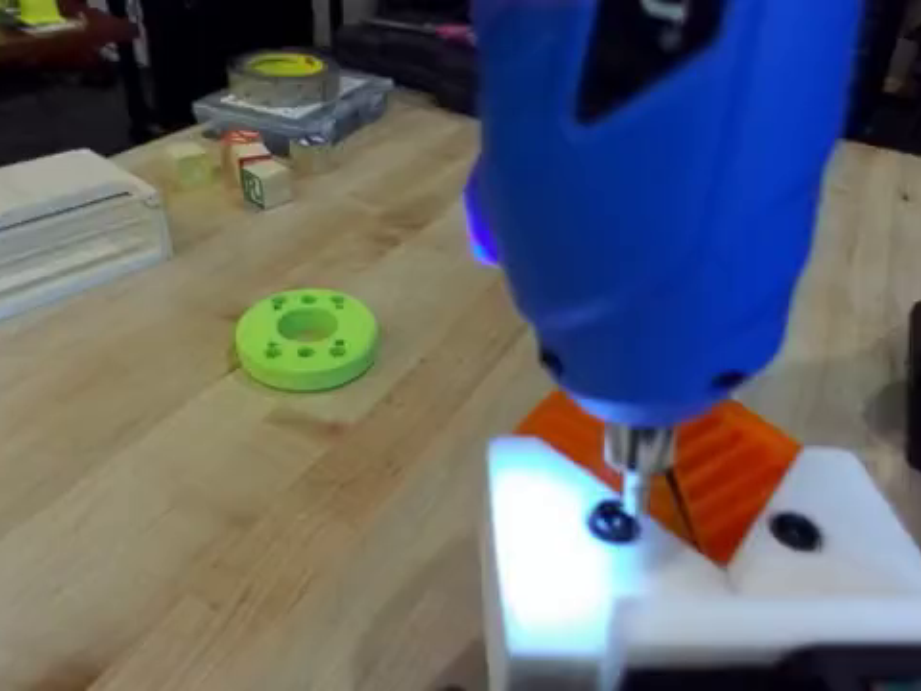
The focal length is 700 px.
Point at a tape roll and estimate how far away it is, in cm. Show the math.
Location: (277, 77)
Opposite edges: (229, 78), (336, 78)
Apparent size = 336 - 229 = 107 px
Real size ≈ 10.8 cm
Depth = focal length × real size / apparent size = 700 × 10.8 / 107 = 70.7 cm
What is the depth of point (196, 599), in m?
0.307
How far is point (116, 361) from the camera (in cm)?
42.9
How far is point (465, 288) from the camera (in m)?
0.523
